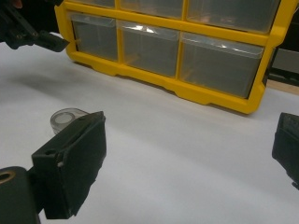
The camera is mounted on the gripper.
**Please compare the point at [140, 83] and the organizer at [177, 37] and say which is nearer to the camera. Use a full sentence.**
Checking the point at [140, 83] against the organizer at [177, 37], the one with less depth is the organizer at [177, 37].

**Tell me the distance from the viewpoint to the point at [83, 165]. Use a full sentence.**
Relative to the camera, the point at [83, 165] sits at a depth of 7.7 centimeters.

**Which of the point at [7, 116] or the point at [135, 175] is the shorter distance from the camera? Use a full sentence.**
Comparing how far the point at [7, 116] and the point at [135, 175] are from the camera, the nearer is the point at [135, 175].

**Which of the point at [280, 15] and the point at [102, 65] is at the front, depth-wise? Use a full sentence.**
In the depth comparison of the point at [280, 15] and the point at [102, 65], the closer one is the point at [280, 15].

